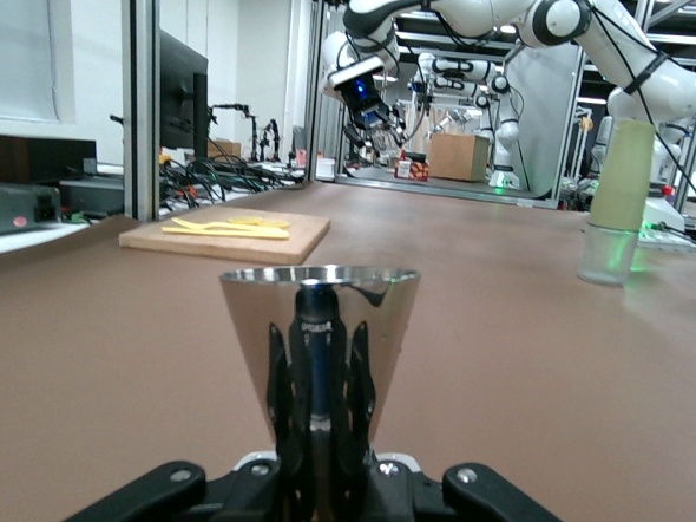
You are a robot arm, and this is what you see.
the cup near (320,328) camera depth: 10 cm.
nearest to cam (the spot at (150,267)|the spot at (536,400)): The spot at (536,400).
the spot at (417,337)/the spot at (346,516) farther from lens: The spot at (417,337).
